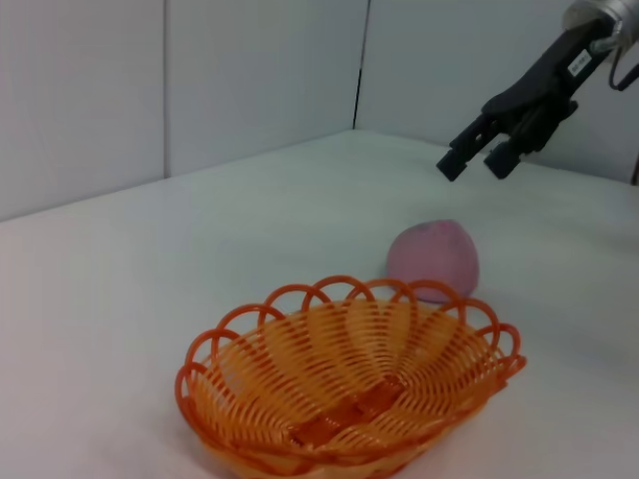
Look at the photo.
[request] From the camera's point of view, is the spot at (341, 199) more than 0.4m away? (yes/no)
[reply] yes
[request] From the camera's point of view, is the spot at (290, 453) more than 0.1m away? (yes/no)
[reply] yes
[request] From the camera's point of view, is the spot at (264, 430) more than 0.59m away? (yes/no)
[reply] no
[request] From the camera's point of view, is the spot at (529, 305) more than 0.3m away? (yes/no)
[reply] yes
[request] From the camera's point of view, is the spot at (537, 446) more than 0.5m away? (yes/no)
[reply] no
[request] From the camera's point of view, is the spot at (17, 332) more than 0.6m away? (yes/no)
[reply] no
